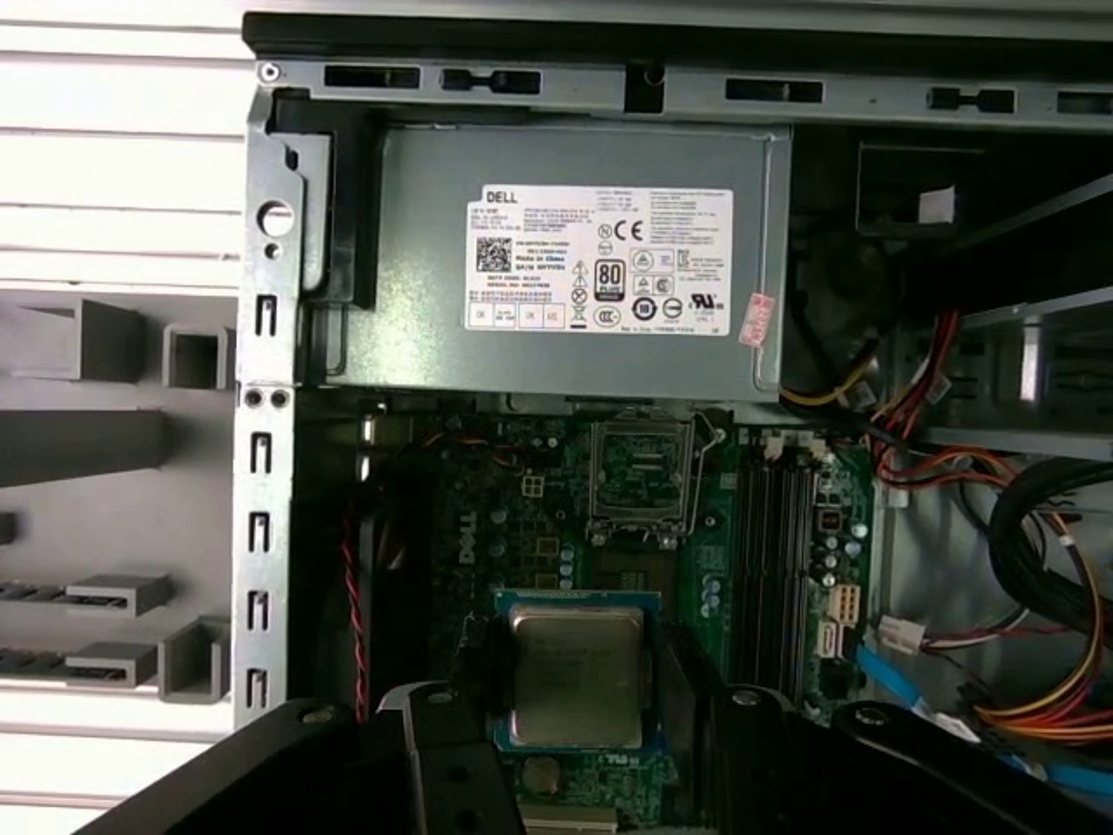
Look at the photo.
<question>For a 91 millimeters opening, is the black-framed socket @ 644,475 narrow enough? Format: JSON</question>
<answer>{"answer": true}</answer>
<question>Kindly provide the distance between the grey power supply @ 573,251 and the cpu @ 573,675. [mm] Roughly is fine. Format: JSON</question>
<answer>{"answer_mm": 117}</answer>
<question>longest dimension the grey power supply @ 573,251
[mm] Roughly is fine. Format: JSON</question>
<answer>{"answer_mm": 118}</answer>
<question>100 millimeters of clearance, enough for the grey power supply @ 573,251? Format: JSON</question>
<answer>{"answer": true}</answer>
